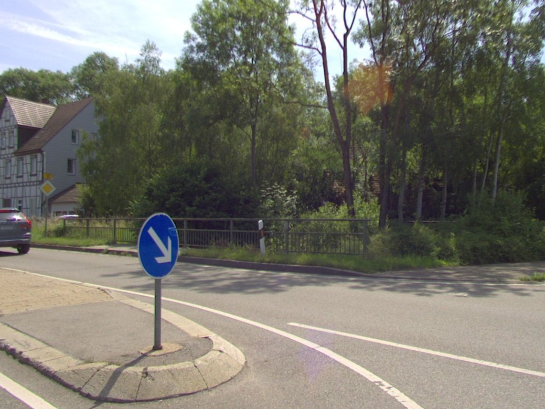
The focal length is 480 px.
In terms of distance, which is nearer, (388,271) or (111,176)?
(388,271)

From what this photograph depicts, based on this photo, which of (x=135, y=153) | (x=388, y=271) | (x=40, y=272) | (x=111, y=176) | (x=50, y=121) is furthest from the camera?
(x=50, y=121)

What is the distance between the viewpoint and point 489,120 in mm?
20031

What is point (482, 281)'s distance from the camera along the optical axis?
9.72m

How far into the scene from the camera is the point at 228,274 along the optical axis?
11.4 meters

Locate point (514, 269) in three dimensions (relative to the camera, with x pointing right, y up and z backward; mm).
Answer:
(6266, -1638, -12157)

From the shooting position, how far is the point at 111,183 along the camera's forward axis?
31878 mm

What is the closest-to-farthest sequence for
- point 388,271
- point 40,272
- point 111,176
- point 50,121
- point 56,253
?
point 388,271
point 40,272
point 56,253
point 111,176
point 50,121

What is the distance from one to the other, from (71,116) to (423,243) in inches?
1847

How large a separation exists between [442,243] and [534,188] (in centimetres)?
2031

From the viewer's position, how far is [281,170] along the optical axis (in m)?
31.2

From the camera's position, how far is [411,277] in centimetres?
1028

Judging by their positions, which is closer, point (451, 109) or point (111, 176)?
point (451, 109)

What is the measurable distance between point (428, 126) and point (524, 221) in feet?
18.2

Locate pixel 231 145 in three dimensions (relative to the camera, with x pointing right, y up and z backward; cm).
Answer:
(-293, 420, -3467)

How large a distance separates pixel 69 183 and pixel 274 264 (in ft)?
143

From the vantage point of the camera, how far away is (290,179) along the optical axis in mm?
31155

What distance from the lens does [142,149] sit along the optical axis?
3269 cm

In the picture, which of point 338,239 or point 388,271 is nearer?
point 388,271

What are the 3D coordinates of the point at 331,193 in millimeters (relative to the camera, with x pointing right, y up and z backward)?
(4090, 713, -32930)

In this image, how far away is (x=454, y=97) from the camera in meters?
19.5

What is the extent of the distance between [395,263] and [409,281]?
1.88 meters

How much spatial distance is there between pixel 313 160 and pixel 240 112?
13122mm
